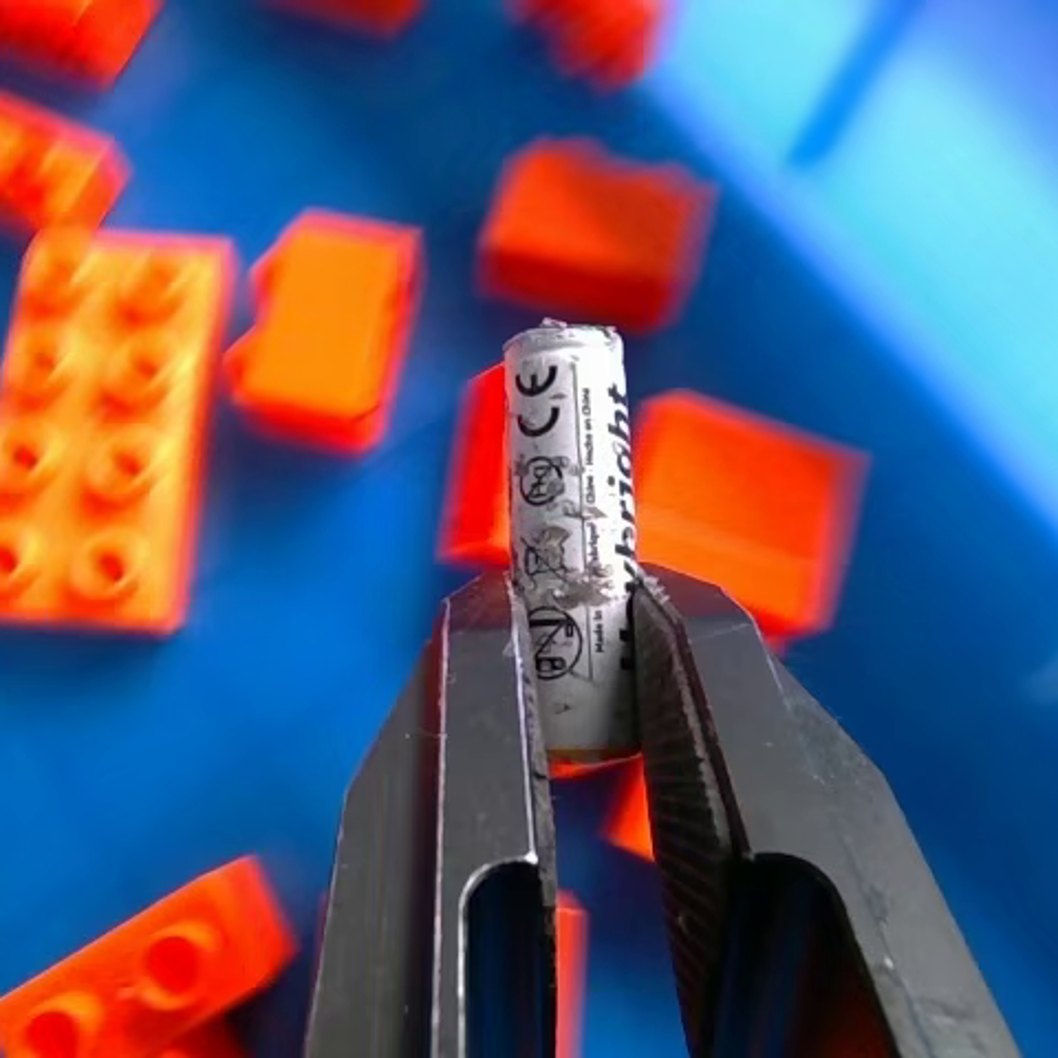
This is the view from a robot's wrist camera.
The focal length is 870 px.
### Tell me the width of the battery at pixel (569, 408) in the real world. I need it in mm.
14

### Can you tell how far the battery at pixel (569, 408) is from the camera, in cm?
10.1

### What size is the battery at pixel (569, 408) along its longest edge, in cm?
5.0

